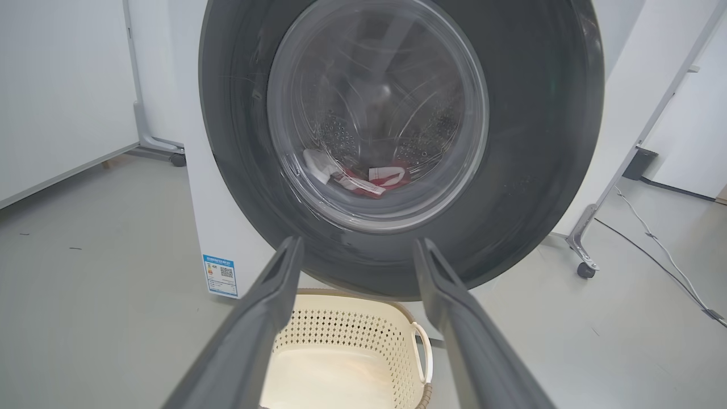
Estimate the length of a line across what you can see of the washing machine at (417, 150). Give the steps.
Physical span: about 53.6 cm
Opposite edges: (186, 150), (593, 150)
Apparent span = 593 - 186 = 407 px
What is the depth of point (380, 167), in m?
0.501
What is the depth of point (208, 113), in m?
0.384
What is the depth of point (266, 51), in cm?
36.5
